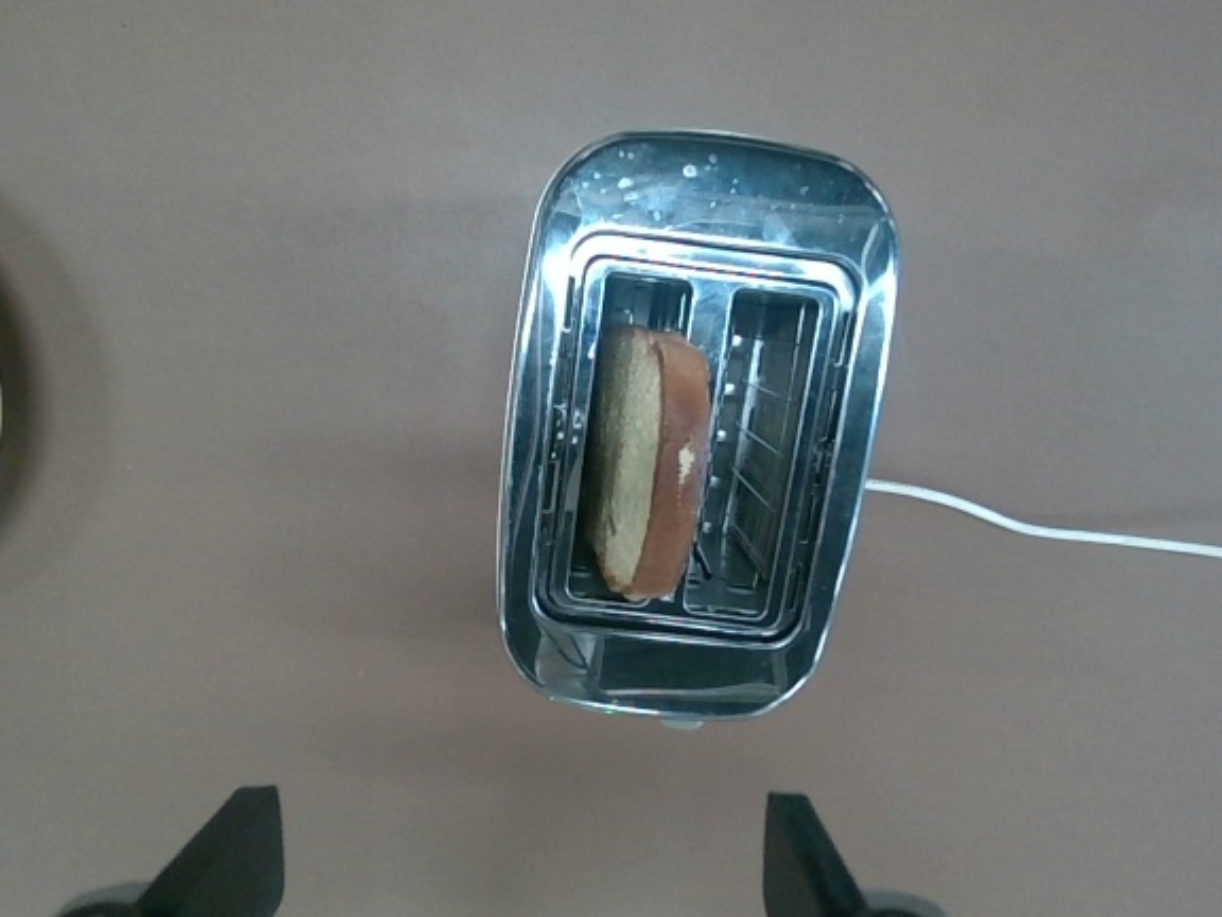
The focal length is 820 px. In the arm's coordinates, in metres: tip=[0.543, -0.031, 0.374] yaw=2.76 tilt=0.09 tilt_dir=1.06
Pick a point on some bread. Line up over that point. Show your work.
Bread: at (650, 408)
Where the gripper would land: (562, 557)
Gap right in the picture ≈ 0.035 m
Gap up in the picture ≈ 0.066 m
Picture right, in the arm's axes = (cos(yaw), sin(yaw)) = (cos(2.76), sin(2.76)) = (-0.928, 0.372)
Picture up, in the arm's axes = (-sin(yaw), cos(yaw)) = (-0.372, -0.928)
Move = gap right × picture right + gap up × picture up = 0.035 × (-0.928, 0.372) + 0.066 × (-0.372, -0.928) = (-0.057, -0.048) m
Target = tip + move = (0.543, -0.031) + (-0.057, -0.048) = (0.486, -0.079) m
Distance to move = √((-0.057)² + (-0.048)²) = 0.075 m
Lined up to begin with (within 0.02 m)? 0.075 ≥ 0.02, so no
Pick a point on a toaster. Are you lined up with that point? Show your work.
Toaster: at (747, 245)
Where the gripper would land: (562, 557)
Gap right in the picture ≈ 0.075 m
Gap up in the picture ≈ 0.128 m
Picture right, in the arm's axes = (cos(yaw), sin(yaw)) = (cos(2.76), sin(2.76)) = (-0.928, 0.372)
Picture up, in the arm's axes = (-sin(yaw), cos(yaw)) = (-0.372, -0.928)
Move = gap right × picture right + gap up × picture up = 0.075 × (-0.928, 0.372) + 0.128 × (-0.372, -0.928) = (-0.117, -0.091) m
Target = tip + move = (0.543, -0.031) + (-0.117, -0.091) = (0.426, -0.122) m
Distance to move = √((-0.117)² + (-0.091)²) = 0.148 m
Lined up (within 0.02 m)? 0.148 ≥ 0.02, so no
